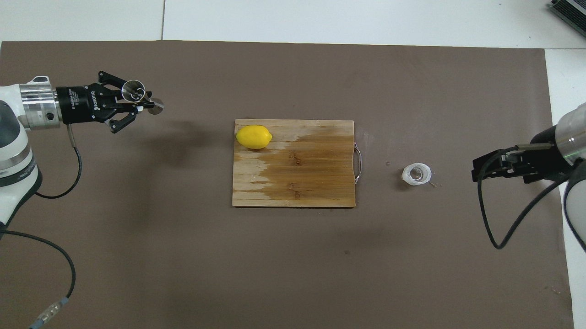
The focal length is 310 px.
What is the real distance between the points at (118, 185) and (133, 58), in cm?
37.6
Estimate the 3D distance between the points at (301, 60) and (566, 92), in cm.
78.5
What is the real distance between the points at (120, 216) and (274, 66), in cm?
60.0
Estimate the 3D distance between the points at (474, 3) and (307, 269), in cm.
94.4
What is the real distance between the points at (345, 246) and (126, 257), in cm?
58.2
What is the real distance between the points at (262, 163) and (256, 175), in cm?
3.7
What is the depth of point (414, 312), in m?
0.83
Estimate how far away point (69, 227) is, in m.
0.85
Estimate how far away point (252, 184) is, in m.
0.85
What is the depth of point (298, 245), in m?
0.85
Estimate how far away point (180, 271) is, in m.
0.84
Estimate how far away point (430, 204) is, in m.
0.87
